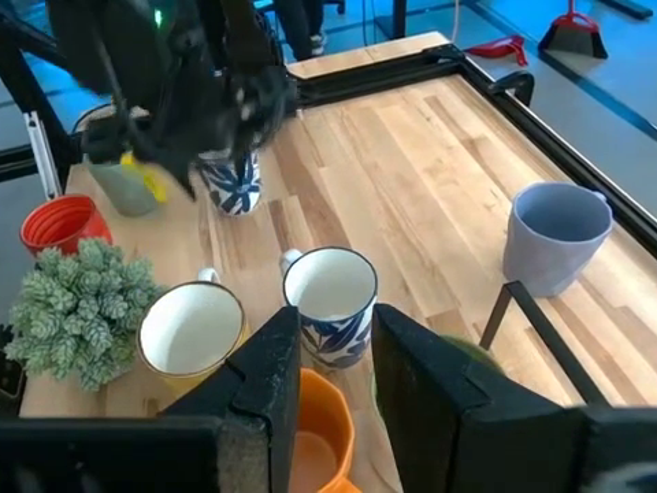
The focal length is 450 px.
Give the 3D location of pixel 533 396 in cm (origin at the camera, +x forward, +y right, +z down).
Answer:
(6.6, 2.9, 2.2)

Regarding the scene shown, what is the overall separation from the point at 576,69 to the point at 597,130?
580mm

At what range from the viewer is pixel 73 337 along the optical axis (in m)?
0.38

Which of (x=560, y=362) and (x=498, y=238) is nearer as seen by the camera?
(x=560, y=362)

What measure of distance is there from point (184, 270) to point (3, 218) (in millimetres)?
1983

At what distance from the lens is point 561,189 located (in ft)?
1.59

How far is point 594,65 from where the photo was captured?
253.9 centimetres

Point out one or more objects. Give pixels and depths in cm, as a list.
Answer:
- white mug (330,304): 43.5 cm

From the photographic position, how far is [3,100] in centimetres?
277.5

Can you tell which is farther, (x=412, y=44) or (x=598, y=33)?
(x=598, y=33)

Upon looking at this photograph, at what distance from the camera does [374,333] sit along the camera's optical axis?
0.10 meters

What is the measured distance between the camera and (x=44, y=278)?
385 mm

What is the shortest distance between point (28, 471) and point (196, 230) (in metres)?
0.60

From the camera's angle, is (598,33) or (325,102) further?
(598,33)

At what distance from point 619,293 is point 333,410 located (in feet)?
1.21

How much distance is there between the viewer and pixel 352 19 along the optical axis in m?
3.12

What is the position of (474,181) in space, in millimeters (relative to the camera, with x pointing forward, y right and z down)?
(644, 204, -92)

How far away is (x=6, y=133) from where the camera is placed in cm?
249.3
